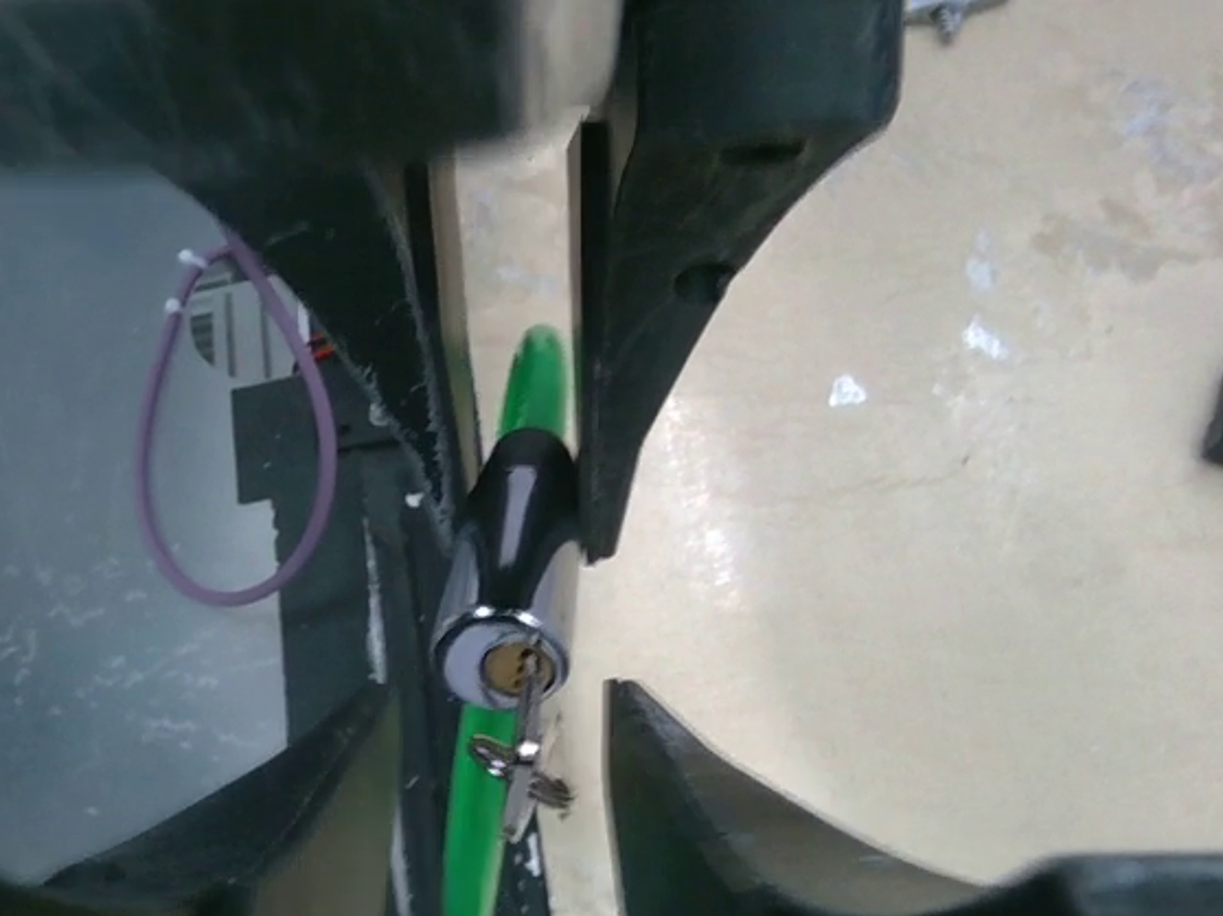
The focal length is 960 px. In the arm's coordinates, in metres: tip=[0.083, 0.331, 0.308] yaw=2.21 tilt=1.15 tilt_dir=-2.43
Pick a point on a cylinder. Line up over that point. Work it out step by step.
Cylinder: at (509, 581)
Spot straight below the gripper: (496, 707)
Gap right in the picture ≈ 0.003 m
Gap up in the picture ≈ 0.018 m
Picture right, in the arm's axes = (cos(yaw), sin(yaw)) = (cos(2.21), sin(2.21)) = (-0.597, 0.803)
Picture up, in the arm's axes = (-sin(yaw), cos(yaw)) = (-0.803, -0.597)
Move = gap right × picture right + gap up × picture up = 0.003 × (-0.597, 0.803) + 0.018 × (-0.803, -0.597) = (-0.016, -0.008) m
Goal = tip + move = (0.083, 0.331) + (-0.016, -0.008) = (0.067, 0.323) m
Distance to move = √((-0.016)² + (-0.008)²) = 0.018 m
Lined up before moving (within 0.02 m)? 0.018 < 0.02, so yes
